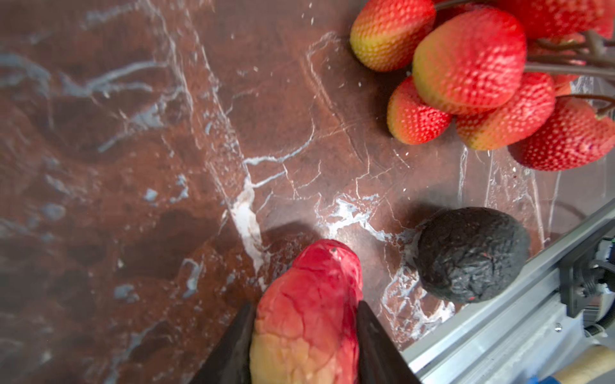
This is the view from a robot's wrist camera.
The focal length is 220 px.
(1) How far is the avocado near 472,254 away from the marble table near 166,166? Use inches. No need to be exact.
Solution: Straight-line distance, the avocado near 472,254 to the marble table near 166,166: 6 in.
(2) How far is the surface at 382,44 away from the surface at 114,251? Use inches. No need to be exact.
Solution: Straight-line distance, the surface at 382,44 to the surface at 114,251: 6 in.
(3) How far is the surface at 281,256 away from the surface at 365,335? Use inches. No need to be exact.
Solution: Straight-line distance, the surface at 281,256 to the surface at 365,335: 2 in.
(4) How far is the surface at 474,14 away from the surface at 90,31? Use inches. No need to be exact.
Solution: Straight-line distance, the surface at 474,14 to the surface at 90,31: 6 in.
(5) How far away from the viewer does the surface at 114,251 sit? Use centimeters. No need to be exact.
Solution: In this image, the depth of the surface at 114,251 is roughly 9 cm.
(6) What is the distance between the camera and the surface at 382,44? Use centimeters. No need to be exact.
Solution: From the viewpoint of this photo, the surface at 382,44 is 11 cm away.
